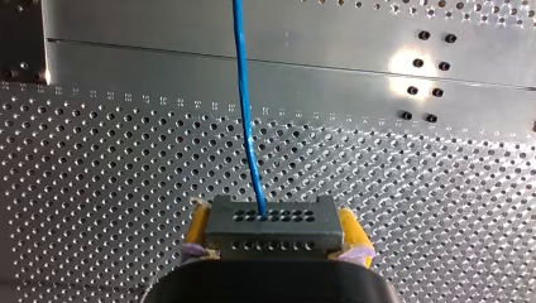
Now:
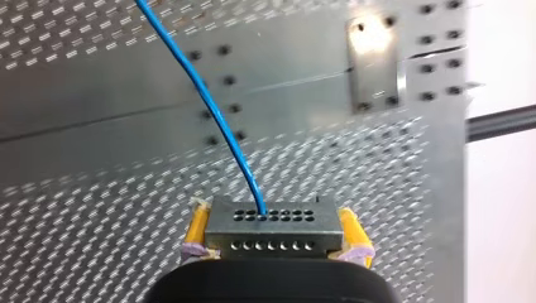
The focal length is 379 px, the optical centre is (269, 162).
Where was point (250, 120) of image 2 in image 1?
[447, 108]
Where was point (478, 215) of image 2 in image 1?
out of view
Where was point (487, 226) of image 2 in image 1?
out of view
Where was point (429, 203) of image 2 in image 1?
out of view
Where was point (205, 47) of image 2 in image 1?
[439, 30]
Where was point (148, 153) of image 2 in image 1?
[346, 109]
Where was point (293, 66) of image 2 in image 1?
[505, 71]
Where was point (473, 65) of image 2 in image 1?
out of view
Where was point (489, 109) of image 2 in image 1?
out of view
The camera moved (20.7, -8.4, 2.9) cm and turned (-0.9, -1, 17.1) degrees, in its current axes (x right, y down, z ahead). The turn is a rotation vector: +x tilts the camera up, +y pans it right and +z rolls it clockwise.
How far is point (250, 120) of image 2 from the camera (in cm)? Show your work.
Match in image 1: (447, 108)
Lens distortion: small
With the camera's turn undone = (447, 108) rotated by (0.9, 1, -17.1) degrees = (431, 50)
Disparity in x = 431 − 250 = 181 px
Pixels from centre = 431 − 269 = 162 px
Depth = (focal length × move right − pixels from centre × move ahead) ÷ disparity = (379 × 20.7 − 162 × 2.9) ÷ 181 = (7845.3 − 469.8) ÷ 181 = 7375.5 ÷ 181 = 40.7 cm
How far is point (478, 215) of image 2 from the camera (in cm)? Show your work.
Match in image 1: out of view, so can't triangulate
Estimated depth ≈ 50.7 cm
